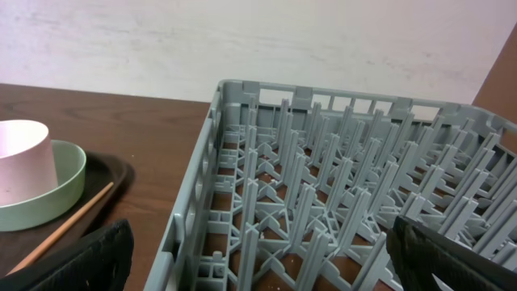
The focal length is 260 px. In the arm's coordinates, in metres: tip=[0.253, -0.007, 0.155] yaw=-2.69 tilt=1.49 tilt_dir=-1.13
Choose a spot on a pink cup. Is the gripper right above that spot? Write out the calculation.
Pink cup: at (27, 166)
Going straight down, the gripper lands: below the picture
Error right in the picture ≈ -0.212 m
Error up in the picture ≈ 0.137 m
Picture right, in the arm's axes = (cos(yaw), sin(yaw)) = (cos(-2.69), sin(-2.69)) = (-0.900, -0.436)
Picture up, in the arm's axes = (-sin(yaw), cos(yaw)) = (0.436, -0.900)
Move = error right · picture right + error up · picture up = -0.212 · (-0.900, -0.436) + 0.137 · (0.436, -0.900) = (0.251, -0.031) m
Goal = tip + move = (0.253, -0.007) + (0.251, -0.031) = (0.504, -0.038) m
Length of the move = √(0.251² + (-0.031)²) = 0.253 m
Lined up (within 0.02 m)? 0.253 ≥ 0.02, so no
